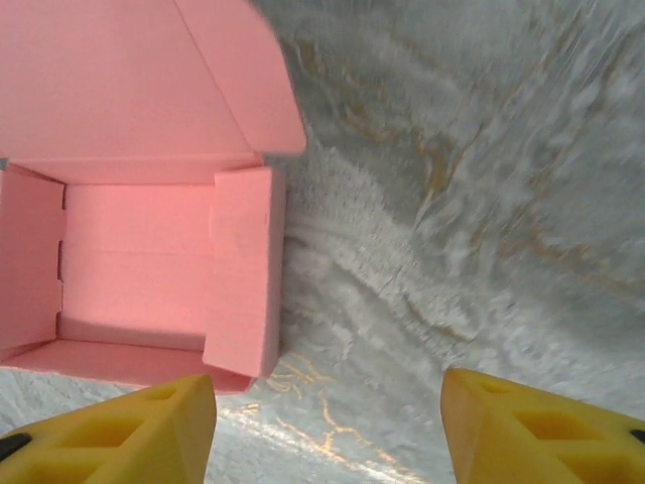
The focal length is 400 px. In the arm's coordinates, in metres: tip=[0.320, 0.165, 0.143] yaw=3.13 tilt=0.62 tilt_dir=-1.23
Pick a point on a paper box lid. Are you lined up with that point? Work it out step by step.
Paper box lid: pixel (108, 80)
Where the gripper would land if lowered straight down: (381, 337)
Error right in the image ≈ -0.086 m
Error up in the image ≈ 0.103 m
Image right, in the arm's axes = (cos(yaw), sin(yaw)) = (cos(3.13), sin(3.13)) = (-1.000, 0.012)
Image up, in the arm's axes = (-sin(yaw), cos(yaw)) = (-0.012, -1.000)
Move = error right × image right + error up × image up = -0.086 × (-1.000, 0.012) + 0.103 × (-0.012, -1.000) = (0.085, -0.104) m
New position = tip + move = (0.320, 0.165) + (0.085, -0.104) = (0.405, 0.061) m
Distance to move = √(0.085² + (-0.104)²) = 0.134 m
Lined up (within 0.02 m)? 0.134 ≥ 0.02, so no
